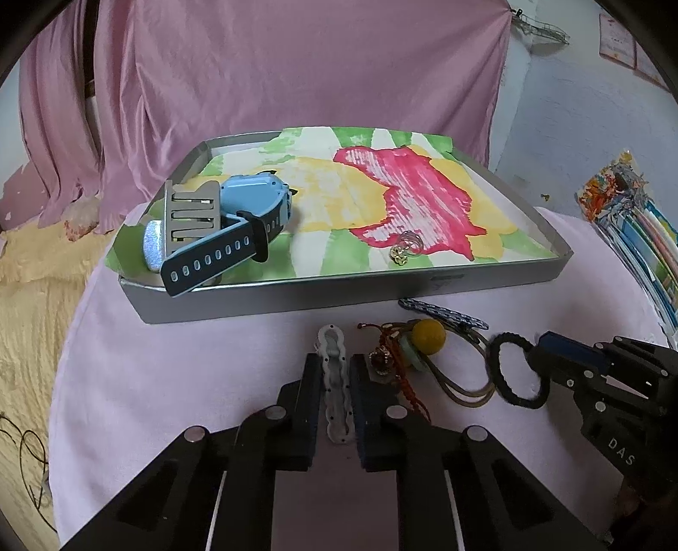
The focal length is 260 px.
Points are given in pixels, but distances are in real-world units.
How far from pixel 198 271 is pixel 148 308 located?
0.155 ft

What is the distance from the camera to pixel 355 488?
8.6 cm

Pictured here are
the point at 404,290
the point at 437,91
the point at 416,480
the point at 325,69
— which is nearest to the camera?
the point at 416,480

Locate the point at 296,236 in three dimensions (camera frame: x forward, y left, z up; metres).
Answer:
(0.189, 0.031, 0.029)

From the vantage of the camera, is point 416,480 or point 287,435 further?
point 287,435

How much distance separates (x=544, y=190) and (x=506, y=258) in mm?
1146

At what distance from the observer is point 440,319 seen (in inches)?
5.88

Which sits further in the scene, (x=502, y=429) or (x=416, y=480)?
(x=502, y=429)

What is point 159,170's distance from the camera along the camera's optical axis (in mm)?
566

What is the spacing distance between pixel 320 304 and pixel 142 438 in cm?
12.2

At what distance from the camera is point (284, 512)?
0.244 ft

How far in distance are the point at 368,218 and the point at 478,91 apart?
1.084 meters

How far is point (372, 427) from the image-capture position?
0.231 feet

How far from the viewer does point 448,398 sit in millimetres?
118

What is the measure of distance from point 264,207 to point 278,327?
80 millimetres

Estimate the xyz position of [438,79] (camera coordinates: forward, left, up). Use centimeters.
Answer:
(74.5, -37.5, 75.5)

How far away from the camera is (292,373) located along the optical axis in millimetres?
122

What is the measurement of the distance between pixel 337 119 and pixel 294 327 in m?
0.891

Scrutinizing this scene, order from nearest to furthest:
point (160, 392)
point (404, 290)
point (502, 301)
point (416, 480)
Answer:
point (416, 480), point (160, 392), point (404, 290), point (502, 301)

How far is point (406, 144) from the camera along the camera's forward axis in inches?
12.53

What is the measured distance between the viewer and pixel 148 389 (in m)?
0.102

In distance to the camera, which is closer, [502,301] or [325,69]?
[502,301]

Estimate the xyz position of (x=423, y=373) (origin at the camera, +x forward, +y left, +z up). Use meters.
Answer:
(0.127, -0.045, -0.051)
